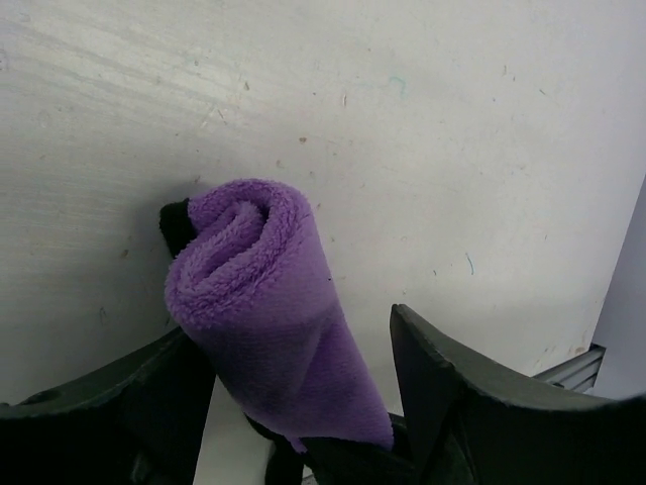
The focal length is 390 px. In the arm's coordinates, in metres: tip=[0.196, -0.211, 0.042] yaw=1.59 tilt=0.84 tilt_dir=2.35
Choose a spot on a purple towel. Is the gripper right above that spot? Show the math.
Purple towel: at (252, 293)
Where the gripper would land: (307, 310)
Error right in the image ~ -0.038 m
Error up in the image ~ 0.029 m
Image right, in the arm's axes = (cos(yaw), sin(yaw)) = (cos(1.59), sin(1.59)) = (-0.019, 1.000)
Image up, in the arm's axes = (-sin(yaw), cos(yaw)) = (-1.000, -0.019)
Move = error right * image right + error up * image up = -0.038 * (-0.019, 1.000) + 0.029 * (-1.000, -0.019) = (-0.028, -0.039) m
Target = tip + move = (0.196, -0.211) + (-0.028, -0.039) = (0.168, -0.250) m
Length of the move = sqrt((-0.028)**2 + (-0.039)**2) = 0.048 m
Lined up (within 0.02 m)? 0.048 >= 0.02, so no
